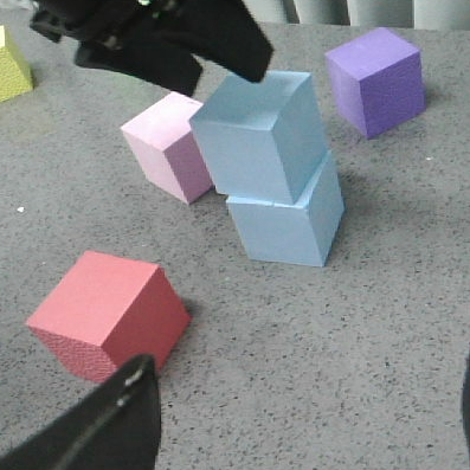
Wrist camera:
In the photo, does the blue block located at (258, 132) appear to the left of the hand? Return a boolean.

True

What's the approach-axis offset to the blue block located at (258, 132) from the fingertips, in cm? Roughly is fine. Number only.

24

